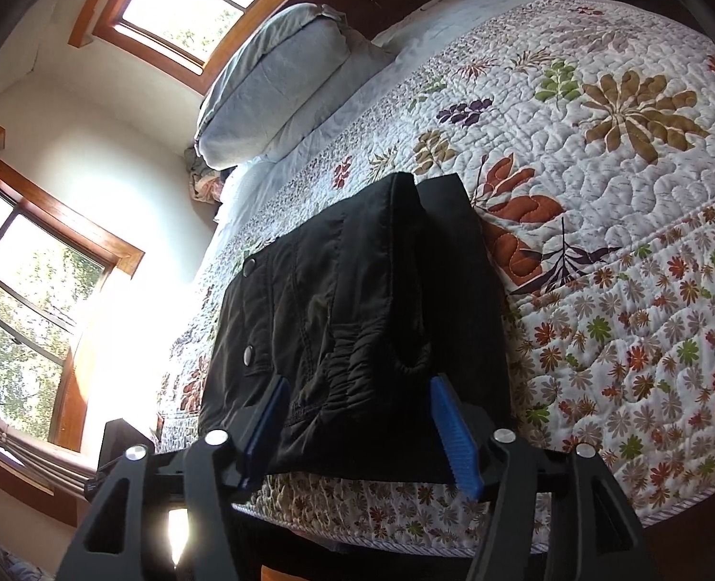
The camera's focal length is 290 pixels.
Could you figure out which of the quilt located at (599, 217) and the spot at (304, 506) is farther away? The spot at (304, 506)
